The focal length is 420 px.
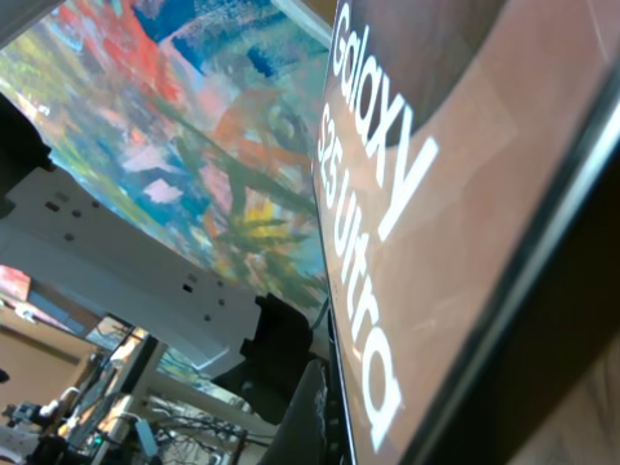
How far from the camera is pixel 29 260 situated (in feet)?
0.911

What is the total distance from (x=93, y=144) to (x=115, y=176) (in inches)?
4.82

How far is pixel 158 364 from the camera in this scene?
1.417 metres

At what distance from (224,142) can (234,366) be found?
0.790 metres

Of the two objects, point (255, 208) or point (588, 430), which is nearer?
point (588, 430)

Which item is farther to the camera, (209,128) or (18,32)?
(209,128)

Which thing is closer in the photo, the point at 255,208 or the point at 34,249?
the point at 34,249

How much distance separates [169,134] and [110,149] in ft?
0.795

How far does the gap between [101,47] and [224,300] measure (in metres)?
0.838

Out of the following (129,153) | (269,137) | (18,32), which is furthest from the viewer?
(129,153)

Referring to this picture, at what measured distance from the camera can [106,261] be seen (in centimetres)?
29.6

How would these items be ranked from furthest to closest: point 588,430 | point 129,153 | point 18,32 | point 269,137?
point 129,153 → point 269,137 → point 588,430 → point 18,32

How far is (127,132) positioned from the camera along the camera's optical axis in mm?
1132

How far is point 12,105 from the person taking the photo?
0.956 feet

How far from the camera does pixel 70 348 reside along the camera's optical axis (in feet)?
11.574

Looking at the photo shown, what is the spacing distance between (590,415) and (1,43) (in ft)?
1.298

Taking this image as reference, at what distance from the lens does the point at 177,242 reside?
5.010 feet

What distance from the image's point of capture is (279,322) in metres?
0.367

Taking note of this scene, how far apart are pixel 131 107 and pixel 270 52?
443mm

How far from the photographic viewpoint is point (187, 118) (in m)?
1.019

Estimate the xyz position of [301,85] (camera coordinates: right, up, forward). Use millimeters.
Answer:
(-16, 293, 839)

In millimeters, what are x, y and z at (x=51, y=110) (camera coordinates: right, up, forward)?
(-698, 330, 1165)

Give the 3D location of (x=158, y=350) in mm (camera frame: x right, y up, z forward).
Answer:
(-509, -399, 1443)
